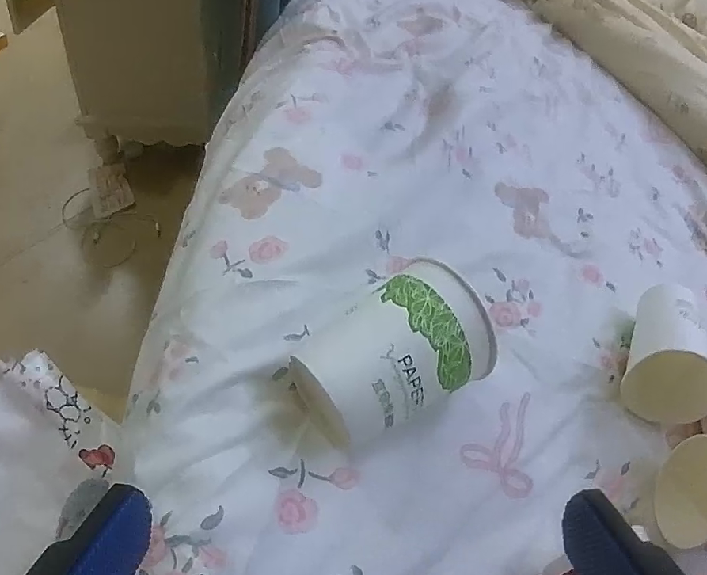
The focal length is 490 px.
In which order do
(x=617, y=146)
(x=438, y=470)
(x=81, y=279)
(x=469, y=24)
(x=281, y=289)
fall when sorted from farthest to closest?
(x=81, y=279), (x=469, y=24), (x=617, y=146), (x=281, y=289), (x=438, y=470)

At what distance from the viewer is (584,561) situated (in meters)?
0.087

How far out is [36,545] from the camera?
424 mm

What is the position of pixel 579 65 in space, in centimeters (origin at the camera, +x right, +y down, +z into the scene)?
(29.7, -30.7, 55.8)

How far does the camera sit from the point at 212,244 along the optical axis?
0.926ft

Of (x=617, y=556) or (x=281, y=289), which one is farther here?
(x=281, y=289)

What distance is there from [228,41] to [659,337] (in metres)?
0.485

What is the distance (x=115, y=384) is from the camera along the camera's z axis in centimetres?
71.3

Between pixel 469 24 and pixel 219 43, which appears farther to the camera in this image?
pixel 469 24

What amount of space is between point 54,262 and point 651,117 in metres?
1.015

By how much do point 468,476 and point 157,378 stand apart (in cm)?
17.0

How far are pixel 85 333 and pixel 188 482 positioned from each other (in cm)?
68.3

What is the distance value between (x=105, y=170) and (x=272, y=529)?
38.51 inches

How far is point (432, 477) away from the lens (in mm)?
231

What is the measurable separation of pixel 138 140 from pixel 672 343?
0.973 meters

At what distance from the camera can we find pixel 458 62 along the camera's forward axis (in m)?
0.464

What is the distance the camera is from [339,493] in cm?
21.4

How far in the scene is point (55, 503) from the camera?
45.4 cm

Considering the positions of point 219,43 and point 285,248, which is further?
point 219,43

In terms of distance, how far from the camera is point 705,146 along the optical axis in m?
0.479

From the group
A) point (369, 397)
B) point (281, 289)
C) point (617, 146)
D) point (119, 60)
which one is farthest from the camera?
point (119, 60)

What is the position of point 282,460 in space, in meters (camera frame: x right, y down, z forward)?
(-0.033, 0.079, 0.213)

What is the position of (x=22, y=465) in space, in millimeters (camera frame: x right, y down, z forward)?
(-409, 203, 468)
